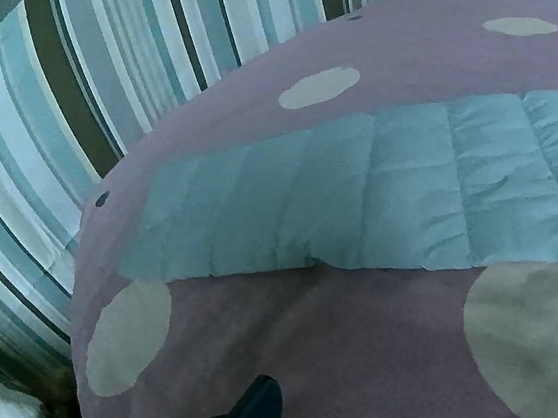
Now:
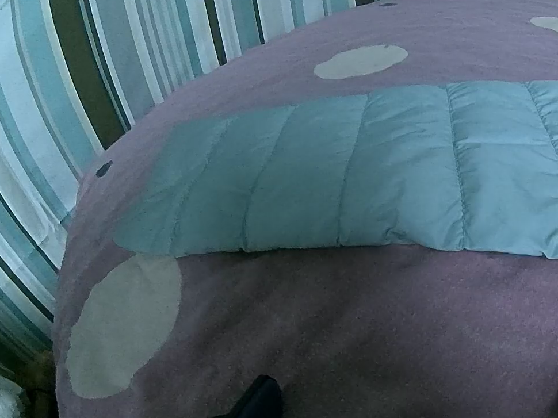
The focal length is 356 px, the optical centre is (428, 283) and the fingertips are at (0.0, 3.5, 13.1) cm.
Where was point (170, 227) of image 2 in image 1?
[159, 257]
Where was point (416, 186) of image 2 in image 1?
[331, 215]
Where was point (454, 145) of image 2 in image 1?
[367, 174]
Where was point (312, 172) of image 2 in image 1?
[259, 207]
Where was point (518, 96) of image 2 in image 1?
[436, 117]
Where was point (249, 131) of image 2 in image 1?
[216, 169]
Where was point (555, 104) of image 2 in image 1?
[469, 120]
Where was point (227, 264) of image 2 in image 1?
[201, 287]
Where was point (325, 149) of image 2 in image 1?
[271, 183]
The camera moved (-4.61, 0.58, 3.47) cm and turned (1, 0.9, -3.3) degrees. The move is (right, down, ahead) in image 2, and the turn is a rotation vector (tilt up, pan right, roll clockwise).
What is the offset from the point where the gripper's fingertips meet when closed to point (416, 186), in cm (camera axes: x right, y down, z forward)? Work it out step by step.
Match in image 1: (331, 215)
Lens distortion: small
Without the rotation = (331, 215) rotated by (-1, -0.9, 3.3) degrees = (329, 216)
Parallax in x = 329 - 416 = -87 px
Pixels from centre = 329 - 428 = -99 px
Depth = (focal length * move right - pixels from centre * move ahead) / parallax = (356 * (-4.61) - (-99) * 3.47) / (-87) = (-1641.16 - (-343.53)) / (-87) = -1297.63 / (-87) = 14.9 cm
Right of the camera = (x - centre x) * depth / focal length = (416 - 428) * 14.9 / 356 = -0.5 cm
Down from the camera = (y - centre y) * depth / focal length = (186 - 283) * 14.9 / 356 = -4.1 cm
Offset = (right, down, depth) - fingertips = (-0.5, -4.1, 14.9) - (0.0, 3.5, 13.1) = (-0.5, -7.6, 1.8) cm
Between the fingers? no
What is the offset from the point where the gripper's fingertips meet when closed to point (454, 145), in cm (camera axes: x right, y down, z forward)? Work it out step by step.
Match in image 1: (367, 174)
Lens distortion: small
Without the rotation = (367, 174) rotated by (-1, -0.9, 3.3) degrees = (368, 177)
Parallax in x = 368 - 454 = -86 px
Pixels from centre = 368 - 428 = -60 px
Depth = (focal length * move right - pixels from centre * move ahead) / parallax = (356 * (-4.61) - (-60) * 3.47) / (-86) = (-1641.16 - (-208.2)) / (-86) = -1432.96 / (-86) = 16.7 cm
Right of the camera ~ 1.3 cm
Down from the camera ~ -6.8 cm
Offset = (right, down, depth) - fingertips = (1.3, -6.8, 16.7) - (0.0, 3.5, 13.1) = (1.3, -10.3, 3.6) cm
Between the fingers? no
